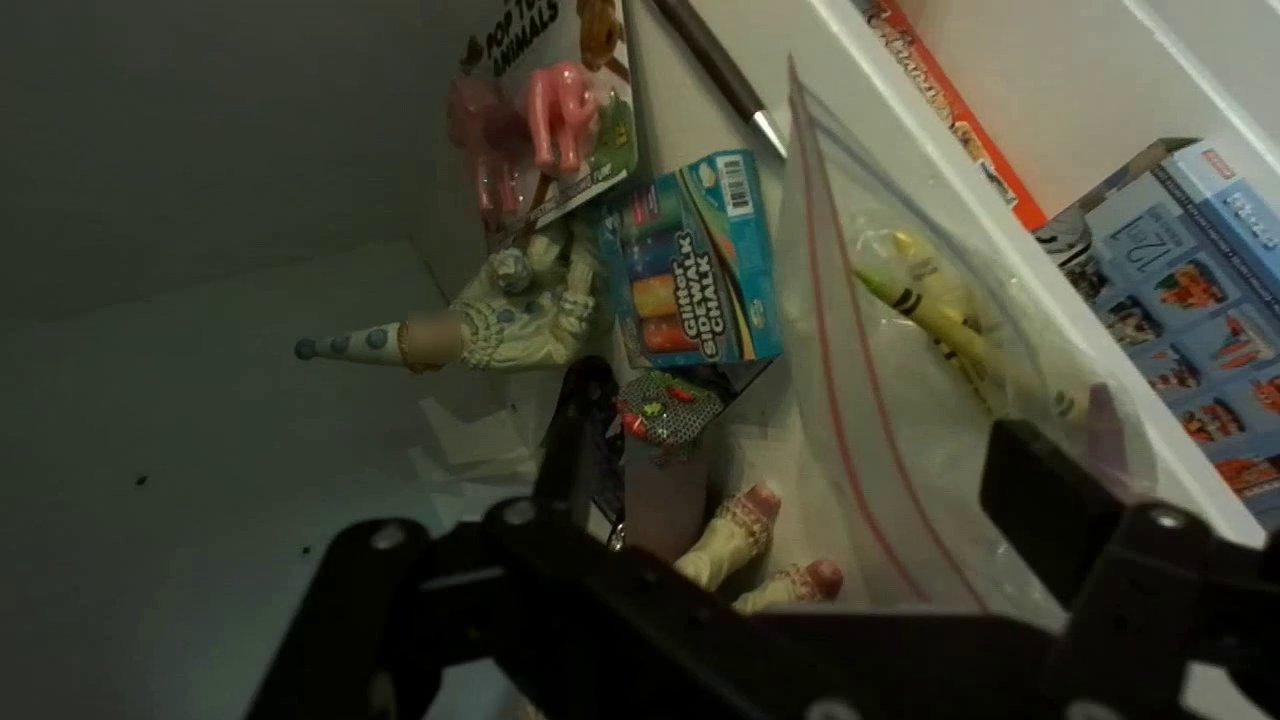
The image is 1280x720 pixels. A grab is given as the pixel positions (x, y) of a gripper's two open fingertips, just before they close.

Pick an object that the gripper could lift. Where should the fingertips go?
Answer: [[522, 65], [574, 186]]

